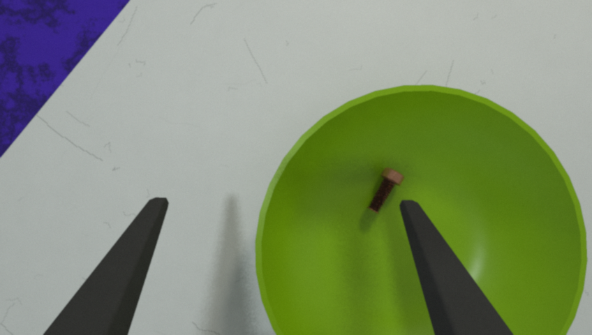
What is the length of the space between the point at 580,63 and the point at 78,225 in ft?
1.06

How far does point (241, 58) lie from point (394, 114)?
0.10 meters

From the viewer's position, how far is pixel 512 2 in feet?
0.59

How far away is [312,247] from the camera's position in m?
0.17

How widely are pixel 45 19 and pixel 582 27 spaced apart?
1395 mm

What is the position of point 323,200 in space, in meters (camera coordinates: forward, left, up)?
(0.169, -0.016, -0.019)

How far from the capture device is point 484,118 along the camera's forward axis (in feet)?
0.49

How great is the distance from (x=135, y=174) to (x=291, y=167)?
0.327ft

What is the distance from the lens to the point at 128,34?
0.18 m

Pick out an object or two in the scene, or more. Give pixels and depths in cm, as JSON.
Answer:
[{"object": "bowl", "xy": [459, 187], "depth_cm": 17.3}, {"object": "bolt", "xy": [385, 188], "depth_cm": 16.5}]

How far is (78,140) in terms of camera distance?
0.573 ft

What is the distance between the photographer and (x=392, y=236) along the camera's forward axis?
0.569ft

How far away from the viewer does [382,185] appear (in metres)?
0.17

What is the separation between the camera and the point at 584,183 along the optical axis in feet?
0.59

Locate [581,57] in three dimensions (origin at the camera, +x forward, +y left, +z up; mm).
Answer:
(182, -179, 69)
